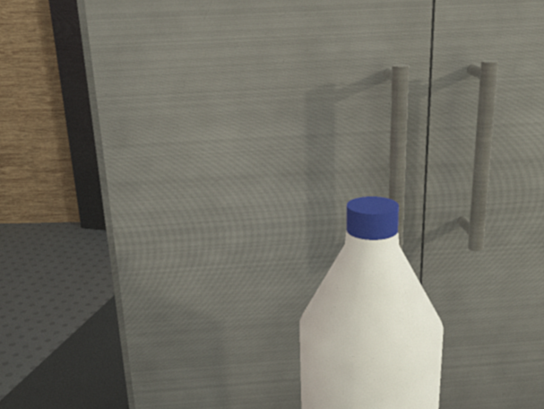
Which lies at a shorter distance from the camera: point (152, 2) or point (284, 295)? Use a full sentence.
Comparing point (152, 2) and point (284, 295), the smaller distance from the camera belongs to point (152, 2).
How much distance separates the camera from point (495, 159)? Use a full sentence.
Relative to the camera, point (495, 159) sits at a depth of 502 millimeters.
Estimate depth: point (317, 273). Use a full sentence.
From the viewpoint of this photo, point (317, 273) is 522 millimeters away.
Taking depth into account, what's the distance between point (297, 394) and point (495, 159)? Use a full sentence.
The estimated distance from point (495, 159) to point (297, 394) is 245 millimeters.
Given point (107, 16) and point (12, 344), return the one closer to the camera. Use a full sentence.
For point (107, 16) versus point (12, 344), closer to the camera is point (107, 16).
